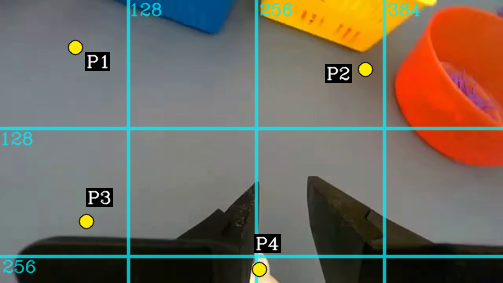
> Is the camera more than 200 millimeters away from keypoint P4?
No
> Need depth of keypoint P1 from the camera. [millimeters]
151 millimeters
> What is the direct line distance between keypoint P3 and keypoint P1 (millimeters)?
105 millimeters
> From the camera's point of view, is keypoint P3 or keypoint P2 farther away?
Keypoint P2
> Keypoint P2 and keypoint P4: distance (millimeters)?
168 millimeters
